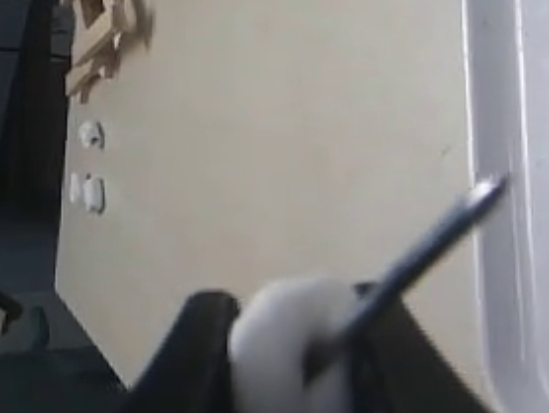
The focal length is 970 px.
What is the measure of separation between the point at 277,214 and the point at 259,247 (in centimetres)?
2.8

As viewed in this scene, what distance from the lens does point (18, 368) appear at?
105.6 centimetres

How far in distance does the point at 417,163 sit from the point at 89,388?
735 millimetres

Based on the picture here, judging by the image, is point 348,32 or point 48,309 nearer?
point 348,32

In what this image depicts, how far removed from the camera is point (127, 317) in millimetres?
719

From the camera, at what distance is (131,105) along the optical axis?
72.2 centimetres

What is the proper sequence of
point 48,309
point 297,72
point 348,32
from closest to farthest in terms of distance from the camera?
point 348,32
point 297,72
point 48,309

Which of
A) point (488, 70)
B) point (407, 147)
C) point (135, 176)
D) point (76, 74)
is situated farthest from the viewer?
point (76, 74)

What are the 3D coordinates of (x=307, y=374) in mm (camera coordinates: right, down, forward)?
(3, 17, 101)

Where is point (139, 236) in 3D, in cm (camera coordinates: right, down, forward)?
(-9.6, 2.0, 69.6)

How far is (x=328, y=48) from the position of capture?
43.8 centimetres

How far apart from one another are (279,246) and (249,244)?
0.118 feet

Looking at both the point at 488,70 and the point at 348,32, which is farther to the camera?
the point at 348,32

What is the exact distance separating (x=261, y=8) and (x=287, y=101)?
0.06 metres

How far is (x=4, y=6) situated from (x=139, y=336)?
3.790 feet

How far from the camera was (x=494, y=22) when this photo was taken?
1.064 feet

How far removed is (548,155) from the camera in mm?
305

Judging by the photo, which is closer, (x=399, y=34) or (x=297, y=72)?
(x=399, y=34)

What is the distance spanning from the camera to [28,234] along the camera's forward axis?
179.4cm

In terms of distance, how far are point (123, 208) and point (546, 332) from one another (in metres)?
0.47

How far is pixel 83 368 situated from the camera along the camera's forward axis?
1.08 m

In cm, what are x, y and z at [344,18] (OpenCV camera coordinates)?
(3.1, -8.3, 42.5)

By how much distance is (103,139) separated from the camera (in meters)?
0.79
